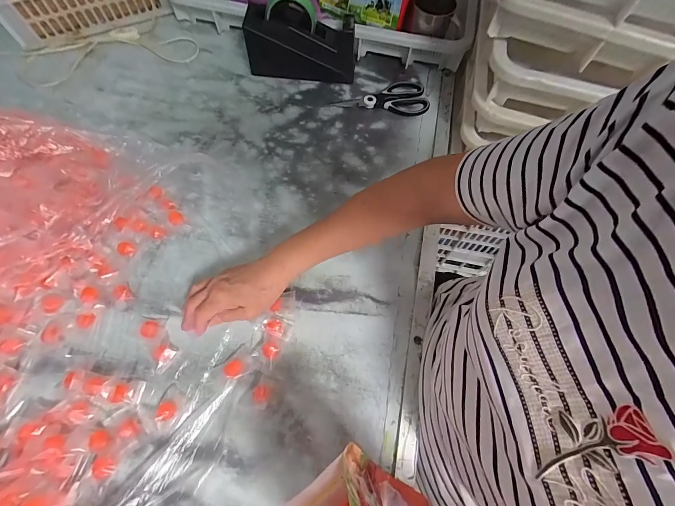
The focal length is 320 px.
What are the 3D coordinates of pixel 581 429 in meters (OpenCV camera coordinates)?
(0.158, 0.115, 0.211)

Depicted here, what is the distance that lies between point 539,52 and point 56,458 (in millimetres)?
791

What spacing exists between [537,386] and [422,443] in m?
0.20

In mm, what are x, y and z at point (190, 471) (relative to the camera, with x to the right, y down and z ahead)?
(-166, 247, 367)

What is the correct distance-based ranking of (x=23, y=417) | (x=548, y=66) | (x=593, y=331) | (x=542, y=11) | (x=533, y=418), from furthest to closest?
(x=548, y=66)
(x=542, y=11)
(x=23, y=417)
(x=533, y=418)
(x=593, y=331)

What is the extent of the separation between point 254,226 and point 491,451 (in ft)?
1.34

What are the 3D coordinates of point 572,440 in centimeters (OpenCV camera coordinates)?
(15.4, 12.3, 21.4)

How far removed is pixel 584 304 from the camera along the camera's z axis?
212mm

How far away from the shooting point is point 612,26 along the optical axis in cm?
39.3

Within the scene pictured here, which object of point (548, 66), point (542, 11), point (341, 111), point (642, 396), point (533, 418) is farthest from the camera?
point (341, 111)

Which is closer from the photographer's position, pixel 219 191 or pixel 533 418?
pixel 533 418

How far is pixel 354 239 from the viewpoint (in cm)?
38.4

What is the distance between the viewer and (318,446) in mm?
385

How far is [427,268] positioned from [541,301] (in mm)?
247

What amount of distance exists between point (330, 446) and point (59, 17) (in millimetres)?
901

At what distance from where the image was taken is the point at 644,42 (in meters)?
0.39

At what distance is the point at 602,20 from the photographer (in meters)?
0.39

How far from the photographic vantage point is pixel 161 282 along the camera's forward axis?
0.46 m

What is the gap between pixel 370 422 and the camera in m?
0.40

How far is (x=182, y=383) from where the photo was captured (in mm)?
410

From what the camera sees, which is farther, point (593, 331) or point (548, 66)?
point (548, 66)

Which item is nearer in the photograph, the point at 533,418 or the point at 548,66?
the point at 533,418

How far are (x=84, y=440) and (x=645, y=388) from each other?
1.681 ft
